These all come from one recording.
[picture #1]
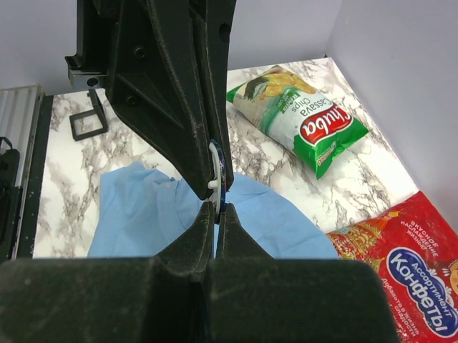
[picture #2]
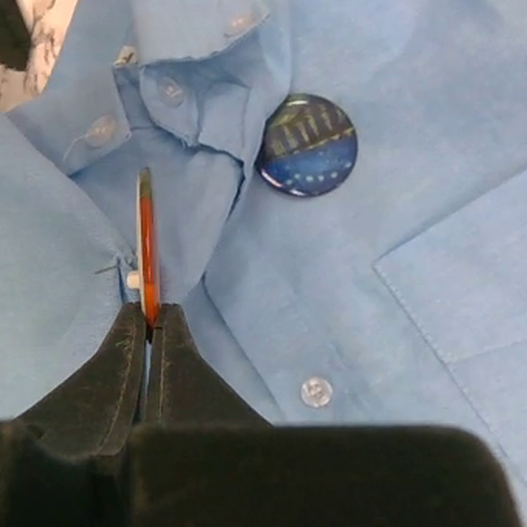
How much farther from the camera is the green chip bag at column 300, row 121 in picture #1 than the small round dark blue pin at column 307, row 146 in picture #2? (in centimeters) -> 27.7 centimetres
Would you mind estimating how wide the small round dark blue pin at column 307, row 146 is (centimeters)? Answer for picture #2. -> roughly 3.8 centimetres
